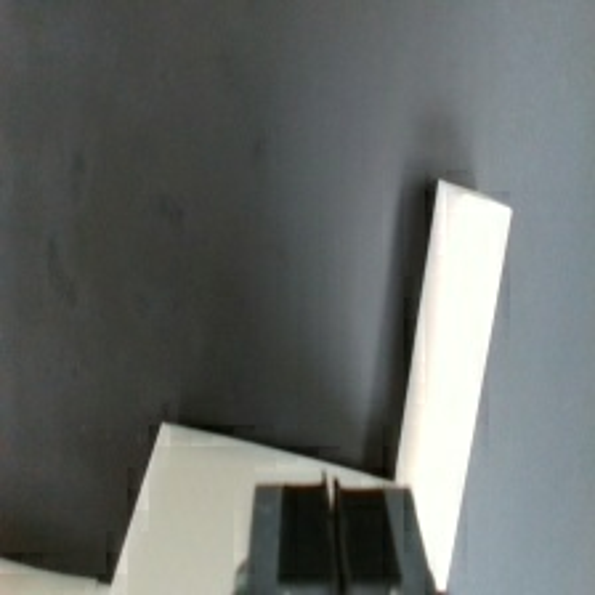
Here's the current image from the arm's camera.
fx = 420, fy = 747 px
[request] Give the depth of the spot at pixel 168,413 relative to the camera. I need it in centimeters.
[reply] About 21.3 cm from the camera.
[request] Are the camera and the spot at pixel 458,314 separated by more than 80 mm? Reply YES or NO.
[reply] YES
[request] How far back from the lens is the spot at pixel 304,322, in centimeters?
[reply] That's 20.9 cm.
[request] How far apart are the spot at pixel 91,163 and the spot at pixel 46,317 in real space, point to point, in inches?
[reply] Approximately 1.9 in.
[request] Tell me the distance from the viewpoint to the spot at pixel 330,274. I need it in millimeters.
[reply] About 206 mm from the camera.
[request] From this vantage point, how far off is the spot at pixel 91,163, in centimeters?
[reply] It's roughly 19.3 cm from the lens.
